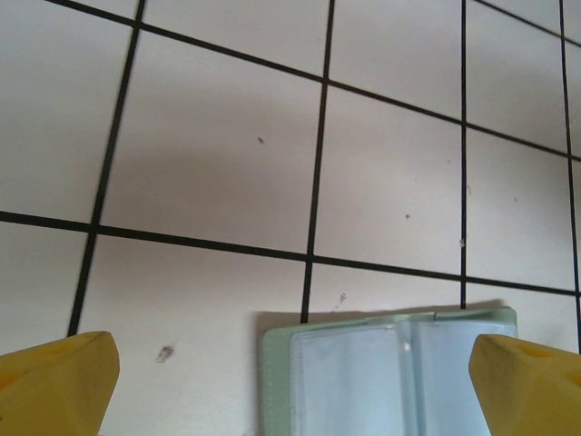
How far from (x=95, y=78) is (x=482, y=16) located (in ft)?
0.846

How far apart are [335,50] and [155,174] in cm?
12.5

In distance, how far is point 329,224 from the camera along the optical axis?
0.620 feet

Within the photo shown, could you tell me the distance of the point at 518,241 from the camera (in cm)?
23.3

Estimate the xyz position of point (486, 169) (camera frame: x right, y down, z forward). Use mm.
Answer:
(129, -33, 233)

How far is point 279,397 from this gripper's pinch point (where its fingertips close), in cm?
8.7

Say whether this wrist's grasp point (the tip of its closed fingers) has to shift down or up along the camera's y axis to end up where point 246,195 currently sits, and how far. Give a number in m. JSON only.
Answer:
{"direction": "up", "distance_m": 0.046}

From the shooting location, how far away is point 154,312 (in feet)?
0.507

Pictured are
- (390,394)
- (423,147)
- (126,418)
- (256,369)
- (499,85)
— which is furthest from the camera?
(499,85)

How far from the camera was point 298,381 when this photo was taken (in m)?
0.171

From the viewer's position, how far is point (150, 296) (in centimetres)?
15.5

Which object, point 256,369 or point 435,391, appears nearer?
point 256,369

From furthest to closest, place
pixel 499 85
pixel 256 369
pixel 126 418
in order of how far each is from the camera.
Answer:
pixel 499 85
pixel 256 369
pixel 126 418

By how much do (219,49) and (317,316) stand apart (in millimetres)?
145

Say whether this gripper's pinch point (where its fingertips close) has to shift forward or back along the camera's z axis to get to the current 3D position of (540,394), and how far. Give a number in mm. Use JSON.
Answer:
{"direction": "back", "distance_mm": 24}

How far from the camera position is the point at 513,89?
0.254m

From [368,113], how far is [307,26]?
0.198 feet

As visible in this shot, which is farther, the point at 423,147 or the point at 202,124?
the point at 423,147

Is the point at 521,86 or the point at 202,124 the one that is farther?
the point at 521,86

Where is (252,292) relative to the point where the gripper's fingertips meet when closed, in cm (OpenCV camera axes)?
(-1.8, 0.0, 7.6)

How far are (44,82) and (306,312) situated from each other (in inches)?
6.20

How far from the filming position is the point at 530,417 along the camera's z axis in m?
0.073

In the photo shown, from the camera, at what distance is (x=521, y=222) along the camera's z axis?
0.775 ft

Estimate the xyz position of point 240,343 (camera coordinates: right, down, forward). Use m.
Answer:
(-0.022, 0.057, 0.164)

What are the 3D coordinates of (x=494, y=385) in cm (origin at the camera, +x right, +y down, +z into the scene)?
(4.8, 3.9, 8.3)

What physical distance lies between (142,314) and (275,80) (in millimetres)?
133

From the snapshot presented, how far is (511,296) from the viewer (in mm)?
223
